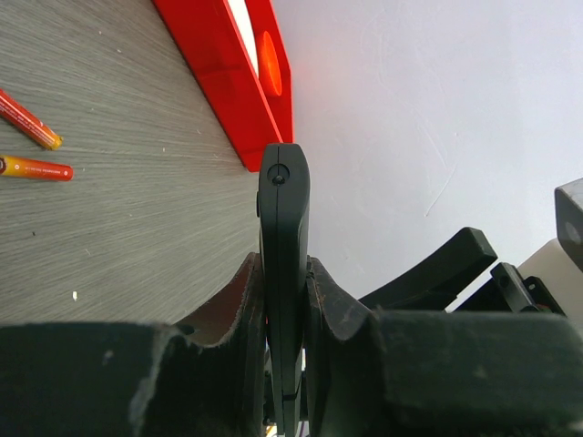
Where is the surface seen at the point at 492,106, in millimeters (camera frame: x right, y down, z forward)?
(381, -218, 675)

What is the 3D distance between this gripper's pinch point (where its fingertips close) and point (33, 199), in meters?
0.15

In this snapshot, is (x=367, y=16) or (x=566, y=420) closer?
(x=566, y=420)

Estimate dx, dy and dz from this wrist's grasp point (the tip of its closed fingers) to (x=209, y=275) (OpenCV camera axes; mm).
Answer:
(-90, 44, 253)

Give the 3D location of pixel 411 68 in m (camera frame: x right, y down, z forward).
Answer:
(0.232, -0.296, 0.692)

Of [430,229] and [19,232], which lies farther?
[430,229]

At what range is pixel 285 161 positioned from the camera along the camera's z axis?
95 millimetres

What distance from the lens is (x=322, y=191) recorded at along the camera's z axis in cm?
75.5

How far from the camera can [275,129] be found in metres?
0.50

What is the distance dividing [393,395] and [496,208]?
2.543 ft

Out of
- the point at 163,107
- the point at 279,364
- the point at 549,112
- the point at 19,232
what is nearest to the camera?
the point at 279,364

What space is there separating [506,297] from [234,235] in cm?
37.5

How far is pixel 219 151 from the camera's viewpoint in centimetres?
49.3

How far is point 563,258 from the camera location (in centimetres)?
16.0

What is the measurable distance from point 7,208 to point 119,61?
0.557 feet

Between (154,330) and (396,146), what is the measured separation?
2.415 feet

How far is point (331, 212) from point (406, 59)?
0.34 metres

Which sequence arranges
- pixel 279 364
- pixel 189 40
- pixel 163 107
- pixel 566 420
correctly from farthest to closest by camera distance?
pixel 189 40
pixel 163 107
pixel 279 364
pixel 566 420

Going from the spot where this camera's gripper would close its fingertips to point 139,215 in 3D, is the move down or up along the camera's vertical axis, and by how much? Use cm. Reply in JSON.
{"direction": "up", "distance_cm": 2.2}

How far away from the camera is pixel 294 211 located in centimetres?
9.1

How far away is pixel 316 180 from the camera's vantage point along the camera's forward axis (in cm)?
75.5

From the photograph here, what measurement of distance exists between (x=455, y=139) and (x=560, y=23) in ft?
0.86

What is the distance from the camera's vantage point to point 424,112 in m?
0.70

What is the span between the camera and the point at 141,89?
1.060 feet

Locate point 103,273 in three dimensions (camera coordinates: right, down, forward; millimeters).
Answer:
(-129, 36, 242)

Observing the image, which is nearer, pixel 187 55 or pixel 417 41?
pixel 187 55

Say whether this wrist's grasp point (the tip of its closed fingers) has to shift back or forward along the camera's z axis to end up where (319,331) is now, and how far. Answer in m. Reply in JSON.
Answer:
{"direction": "back", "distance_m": 0.074}
